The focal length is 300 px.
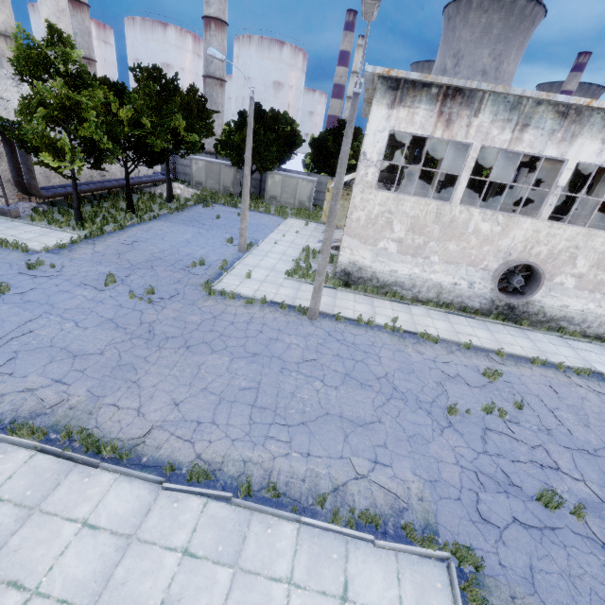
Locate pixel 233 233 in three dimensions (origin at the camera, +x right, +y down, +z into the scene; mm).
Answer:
(-5276, -5204, 22969)

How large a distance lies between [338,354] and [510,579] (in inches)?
283

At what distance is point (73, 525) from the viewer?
5672mm

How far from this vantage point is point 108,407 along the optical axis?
8000mm

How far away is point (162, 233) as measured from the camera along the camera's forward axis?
815 inches

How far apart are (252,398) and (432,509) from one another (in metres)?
5.29

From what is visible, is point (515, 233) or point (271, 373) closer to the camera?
point (271, 373)

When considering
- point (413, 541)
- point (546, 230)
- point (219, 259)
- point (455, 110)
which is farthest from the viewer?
point (219, 259)

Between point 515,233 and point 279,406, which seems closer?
point 279,406

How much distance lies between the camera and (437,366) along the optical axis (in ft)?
39.2

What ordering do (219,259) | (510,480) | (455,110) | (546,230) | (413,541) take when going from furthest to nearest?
1. (219,259)
2. (546,230)
3. (455,110)
4. (510,480)
5. (413,541)

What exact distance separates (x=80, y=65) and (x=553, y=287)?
27.2m

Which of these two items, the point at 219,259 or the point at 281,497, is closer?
the point at 281,497

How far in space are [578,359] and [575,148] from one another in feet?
30.8

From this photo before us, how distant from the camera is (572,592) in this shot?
5.96 m

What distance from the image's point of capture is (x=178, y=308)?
41.8 ft

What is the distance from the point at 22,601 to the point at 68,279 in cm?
1204

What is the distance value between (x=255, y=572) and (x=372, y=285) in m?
13.8

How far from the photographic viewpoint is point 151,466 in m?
6.84

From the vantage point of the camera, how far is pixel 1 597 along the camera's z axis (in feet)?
15.5

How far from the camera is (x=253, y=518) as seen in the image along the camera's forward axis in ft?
20.5

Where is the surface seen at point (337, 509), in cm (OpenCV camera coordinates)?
(76, 455, 663)

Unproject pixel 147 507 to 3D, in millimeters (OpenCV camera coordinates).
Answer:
(-3112, 4120, 6090)
